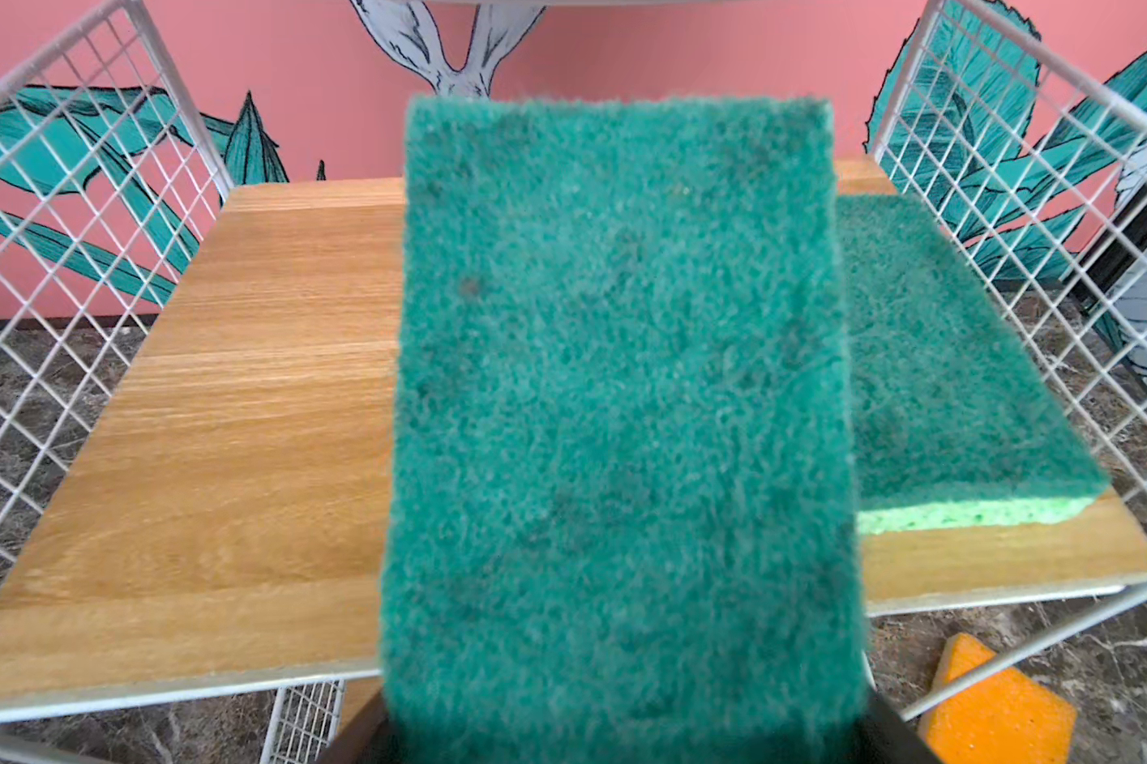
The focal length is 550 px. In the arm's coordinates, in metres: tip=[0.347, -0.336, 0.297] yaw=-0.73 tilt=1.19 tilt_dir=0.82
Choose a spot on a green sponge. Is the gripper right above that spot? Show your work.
Green sponge: pixel (971, 454)
Going straight down, the gripper lands at: (603, 729)
Offset right in the image ≈ 0.089 m
Offset up in the image ≈ 0.050 m
Image right, in the arm's axes = (cos(yaw), sin(yaw)) = (cos(-0.73), sin(-0.73)) = (0.745, -0.667)
Image up, in the arm's axes = (-sin(yaw), cos(yaw)) = (0.667, 0.745)
Move = offset right · image right + offset up · image up = 0.089 · (0.745, -0.667) + 0.050 · (0.667, 0.745) = (0.100, -0.022) m
Target = tip + move = (0.347, -0.336) + (0.100, -0.022) = (0.447, -0.358) m
Length of the move = √(0.100² + (-0.022)²) = 0.102 m
Lined up (within 0.02 m)? 0.102 ≥ 0.02, so no
